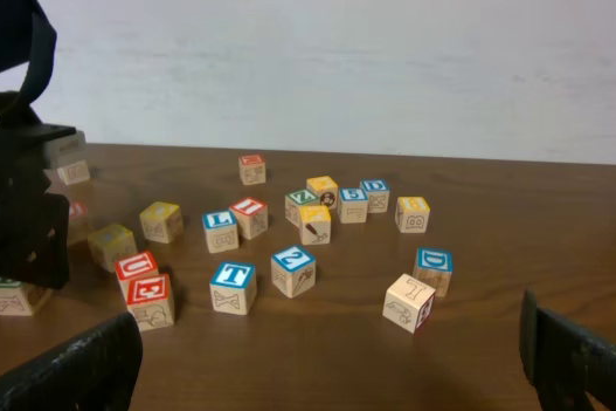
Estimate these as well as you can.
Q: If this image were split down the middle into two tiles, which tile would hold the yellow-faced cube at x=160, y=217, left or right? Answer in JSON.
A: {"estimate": "left"}
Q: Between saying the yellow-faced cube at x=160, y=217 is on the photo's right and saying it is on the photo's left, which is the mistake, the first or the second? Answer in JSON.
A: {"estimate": "the first"}
